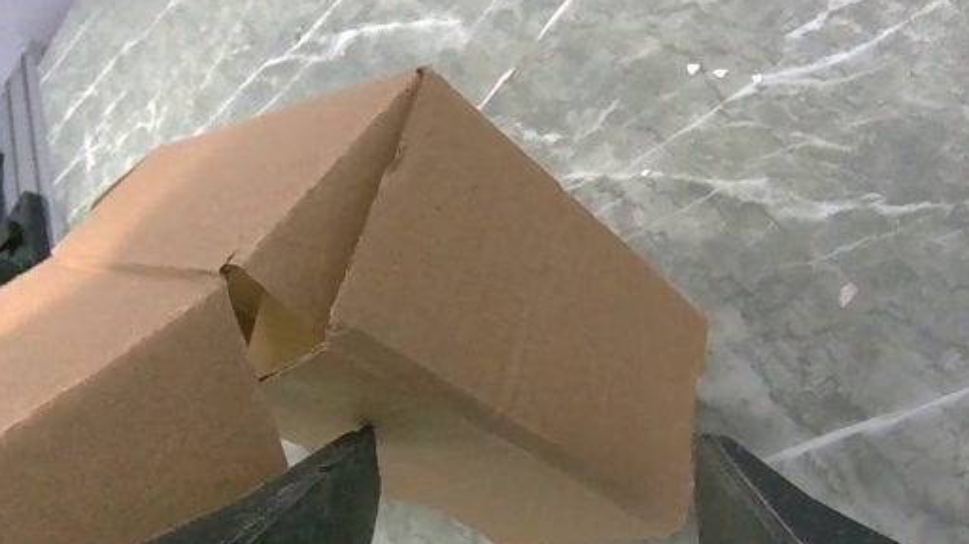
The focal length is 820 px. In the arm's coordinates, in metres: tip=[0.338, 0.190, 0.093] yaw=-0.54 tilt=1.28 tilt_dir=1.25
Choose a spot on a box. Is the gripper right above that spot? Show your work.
Box: pixel (333, 274)
Spot straight below the gripper: (573, 464)
Error right in the picture ≈ -0.009 m
Error up in the picture ≈ 0.023 m
Picture right, in the arm's axes = (cos(yaw), sin(yaw)) = (cos(-0.54), sin(-0.54)) = (0.858, -0.514)
Picture up, in the arm's axes = (-sin(yaw), cos(yaw)) = (0.514, 0.858)
Move = error right × picture right + error up × picture up = -0.009 × (0.858, -0.514) + 0.023 × (0.514, 0.858) = (0.004, 0.024) m
Target = tip + move = (0.338, 0.190) + (0.004, 0.024) = (0.342, 0.214) m
Distance to move = √(0.004² + 0.024²) = 0.024 m
Lined up (within 0.02 m)? 0.024 ≥ 0.02, so no
